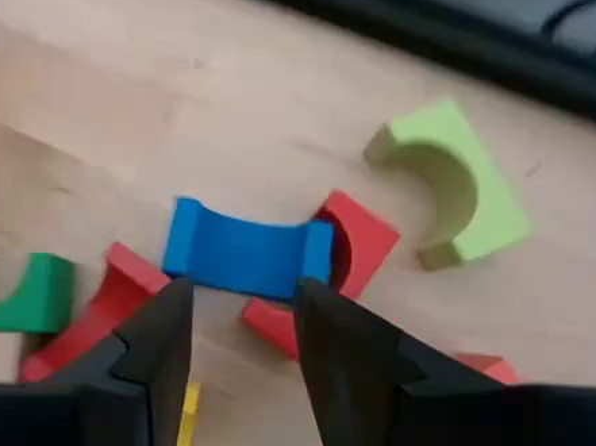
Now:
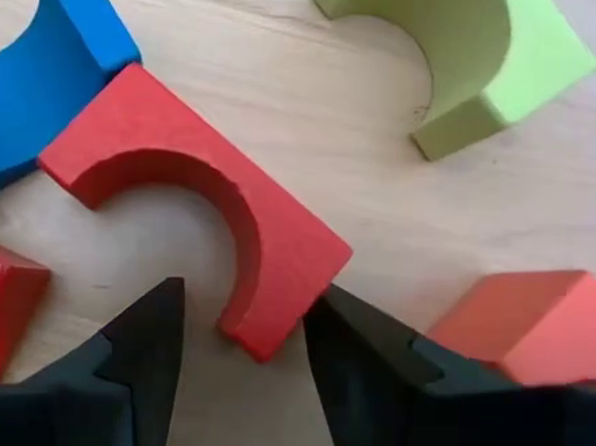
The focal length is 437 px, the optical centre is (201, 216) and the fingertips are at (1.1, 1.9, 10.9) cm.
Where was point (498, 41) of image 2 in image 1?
[469, 208]
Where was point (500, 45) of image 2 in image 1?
[469, 212]
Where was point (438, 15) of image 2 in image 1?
[442, 180]
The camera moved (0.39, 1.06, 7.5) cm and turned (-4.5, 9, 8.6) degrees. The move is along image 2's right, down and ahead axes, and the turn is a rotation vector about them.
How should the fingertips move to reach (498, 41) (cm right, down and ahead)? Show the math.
Match in image 1: (469, 208)
Lens distortion: small
With the camera's turn undone = (469, 208) rotated by (4.5, -9, -8.6) degrees = (378, 143)
Disparity in x = 378 - 498 = -120 px
Pixels from centre = 378 - 201 = 177 px
Depth = (focal length * move right - pixels from centre * move ahead) / disparity = (437 * 0.39 - 177 * 7.5) / (-120) = (170.43 - 1327.5) / (-120) = -1157.07 / (-120) = 9.6 cm
Right of the camera = (x - centre x) * depth / focal length = (498 - 201) * 9.6 / 437 = 6.5 cm
Down from the camera = (y - centre y) * depth / focal length = (41 - 216) * 9.6 / 437 = -3.8 cm
Offset = (right, down, depth) - fingertips = (6.5, -3.8, 9.6) - (1.1, 1.9, 10.9) = (5.4, -5.7, -1.3) cm
Between the fingers? no
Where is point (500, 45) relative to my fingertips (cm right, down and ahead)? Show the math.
Match in image 1: (469, 212)
Lens distortion: small
With the camera's turn undone = (469, 212) rotated by (4.5, -9, -8.6) degrees = (378, 147)
Disparity in x = 378 - 500 = -122 px
Pixels from centre = 378 - 201 = 177 px
Depth = (focal length * move right - pixels from centre * move ahead) / disparity = (437 * 0.39 - 177 * 7.5) / (-122) = (170.43 - 1327.5) / (-122) = -1157.07 / (-122) = 9.5 cm
Right of the camera = (x - centre x) * depth / focal length = (500 - 201) * 9.5 / 437 = 6.5 cm
Down from the camera = (y - centre y) * depth / focal length = (45 - 216) * 9.5 / 437 = -3.7 cm
Offset = (right, down, depth) - fingertips = (6.5, -3.7, 9.5) - (1.1, 1.9, 10.9) = (5.4, -5.6, -1.4) cm
Between the fingers? no
